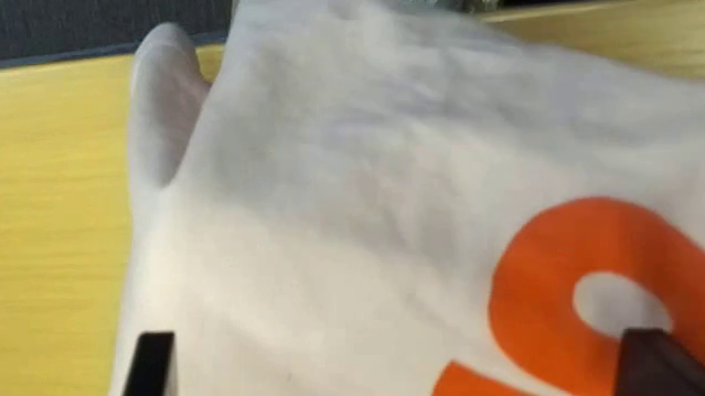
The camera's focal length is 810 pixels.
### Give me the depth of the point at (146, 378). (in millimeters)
About 129mm.

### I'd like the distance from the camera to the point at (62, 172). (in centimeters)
About 37.8cm.

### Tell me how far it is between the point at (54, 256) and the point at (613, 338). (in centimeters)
About 29.2cm.

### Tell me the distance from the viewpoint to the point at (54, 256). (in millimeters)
About 390mm.

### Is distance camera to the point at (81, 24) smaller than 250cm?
Yes.

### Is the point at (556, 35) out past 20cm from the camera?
Yes.

